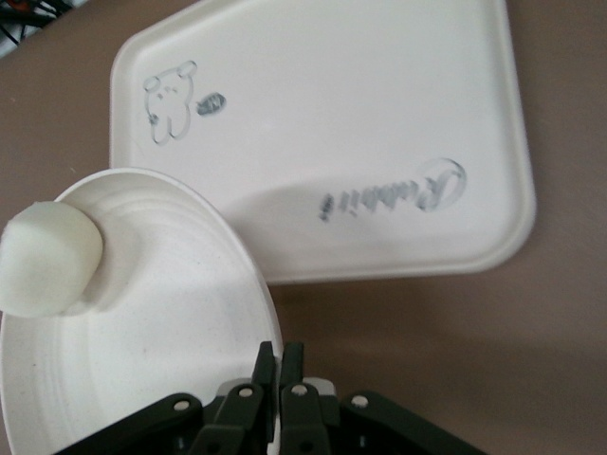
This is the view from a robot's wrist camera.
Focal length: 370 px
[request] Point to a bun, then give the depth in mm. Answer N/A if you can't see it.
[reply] 47,258, 185 millimeters
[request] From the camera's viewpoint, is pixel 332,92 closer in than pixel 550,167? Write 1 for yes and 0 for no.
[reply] 0
